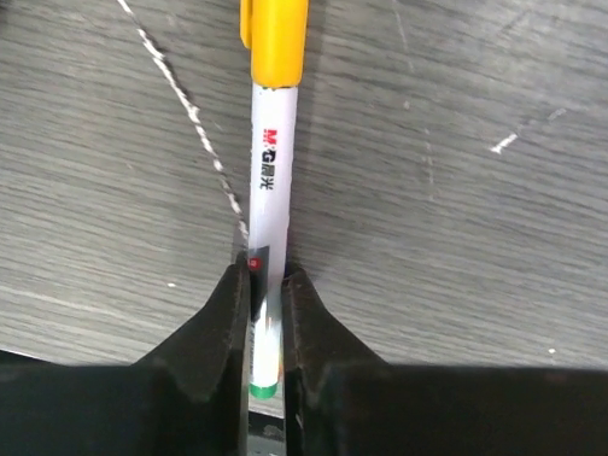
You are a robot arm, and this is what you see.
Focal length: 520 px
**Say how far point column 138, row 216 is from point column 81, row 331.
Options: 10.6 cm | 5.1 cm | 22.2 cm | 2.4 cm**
5.1 cm

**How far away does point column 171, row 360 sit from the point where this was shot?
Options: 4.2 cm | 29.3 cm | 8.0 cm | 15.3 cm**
8.0 cm

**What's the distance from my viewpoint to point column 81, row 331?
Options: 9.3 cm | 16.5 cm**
16.5 cm

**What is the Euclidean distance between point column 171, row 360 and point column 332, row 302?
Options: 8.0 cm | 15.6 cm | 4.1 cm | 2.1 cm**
8.0 cm

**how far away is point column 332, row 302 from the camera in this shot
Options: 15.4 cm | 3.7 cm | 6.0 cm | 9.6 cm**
15.4 cm

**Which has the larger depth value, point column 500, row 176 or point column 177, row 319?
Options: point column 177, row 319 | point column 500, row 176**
point column 177, row 319

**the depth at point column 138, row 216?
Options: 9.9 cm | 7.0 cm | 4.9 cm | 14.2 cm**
14.2 cm

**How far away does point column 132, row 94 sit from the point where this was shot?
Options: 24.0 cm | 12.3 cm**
12.3 cm

